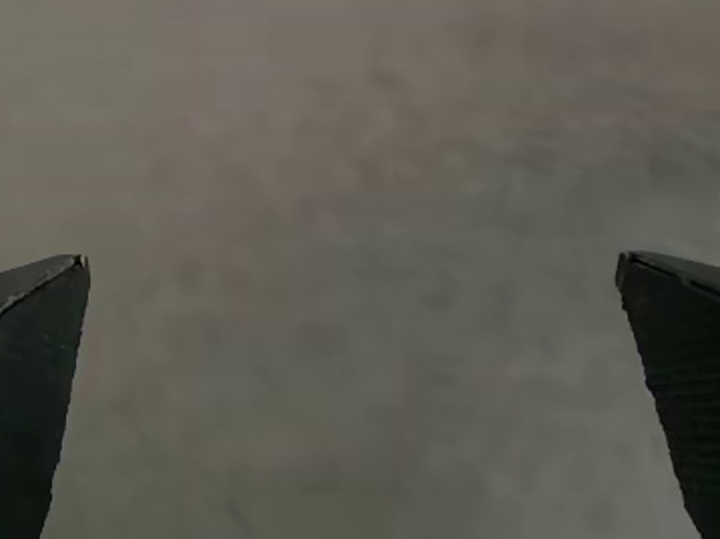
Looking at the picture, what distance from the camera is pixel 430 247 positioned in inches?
8.48

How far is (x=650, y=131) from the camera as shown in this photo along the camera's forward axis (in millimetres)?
278

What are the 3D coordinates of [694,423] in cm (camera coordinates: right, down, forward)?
(3.6, 1.6, 9.1)

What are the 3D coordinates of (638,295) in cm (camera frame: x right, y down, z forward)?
(3.4, 0.3, 10.4)

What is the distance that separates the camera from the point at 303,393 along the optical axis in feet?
0.571

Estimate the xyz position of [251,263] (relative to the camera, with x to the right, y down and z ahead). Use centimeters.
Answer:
(-2.7, -0.2, 19.8)

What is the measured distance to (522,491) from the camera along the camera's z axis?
162 millimetres

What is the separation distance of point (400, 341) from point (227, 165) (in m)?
0.074

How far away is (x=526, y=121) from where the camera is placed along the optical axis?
27.0 cm

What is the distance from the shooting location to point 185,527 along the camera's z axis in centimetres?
14.1

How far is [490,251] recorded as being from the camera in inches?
8.65

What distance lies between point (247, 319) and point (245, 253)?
0.071 feet

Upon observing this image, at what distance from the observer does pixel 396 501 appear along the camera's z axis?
0.157 meters

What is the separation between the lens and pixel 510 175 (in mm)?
246
